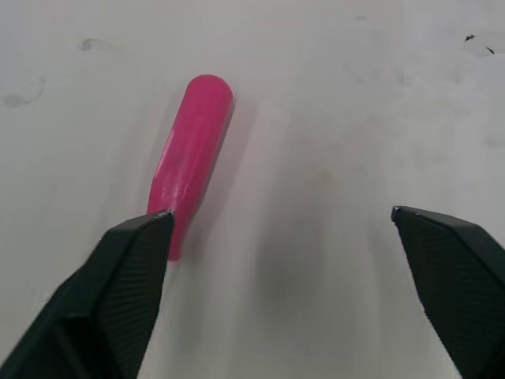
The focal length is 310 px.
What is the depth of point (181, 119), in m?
0.132
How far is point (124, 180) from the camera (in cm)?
14.3
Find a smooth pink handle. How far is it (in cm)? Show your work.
Pixel: (181, 178)
Endpoints: (161, 156), (209, 174)
Apparent span = √((209 − 161)² + (174 − 156)²) = 51 px
True span ≈ 2.1 cm
Depth = focal length × true span ÷ apparent span = 310 × 2.1 ÷ 51 = 12.8 cm
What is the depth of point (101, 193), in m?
0.142
